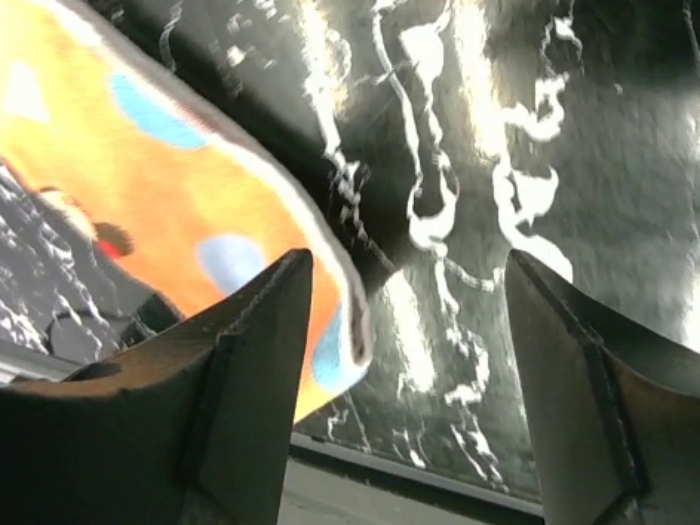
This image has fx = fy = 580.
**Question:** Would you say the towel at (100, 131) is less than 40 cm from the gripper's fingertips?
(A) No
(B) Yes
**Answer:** B

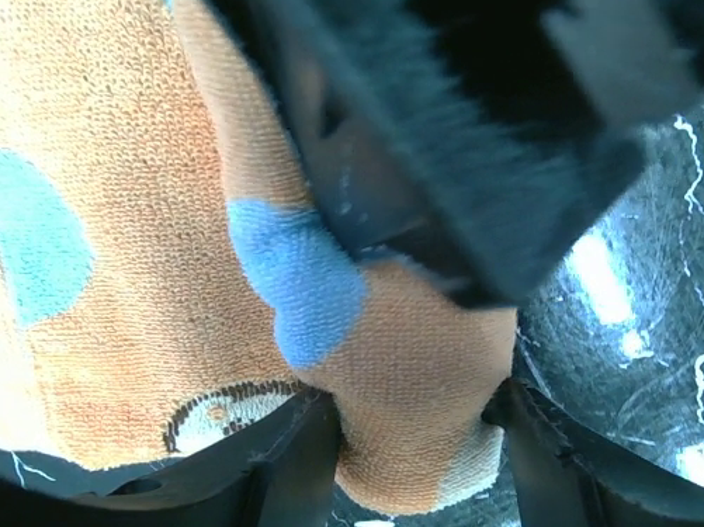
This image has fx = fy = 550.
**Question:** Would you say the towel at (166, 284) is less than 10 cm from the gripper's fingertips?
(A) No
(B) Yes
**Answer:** B

